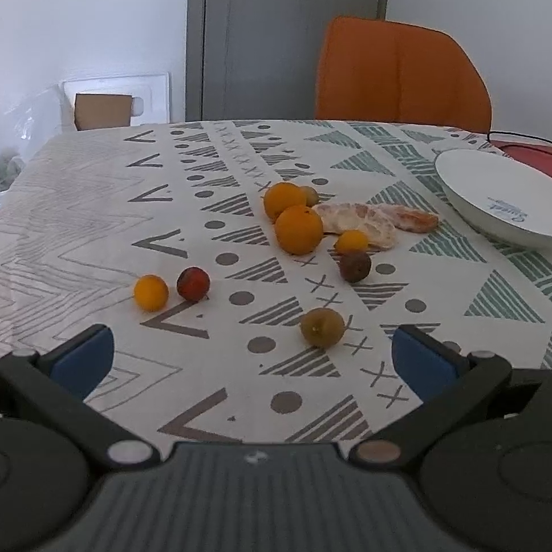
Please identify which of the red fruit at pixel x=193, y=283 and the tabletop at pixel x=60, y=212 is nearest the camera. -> The nearer one is the red fruit.
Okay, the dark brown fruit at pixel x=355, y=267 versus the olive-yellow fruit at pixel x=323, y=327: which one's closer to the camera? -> It's the olive-yellow fruit.
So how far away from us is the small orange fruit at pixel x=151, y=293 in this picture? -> Its depth is about 0.280 m.
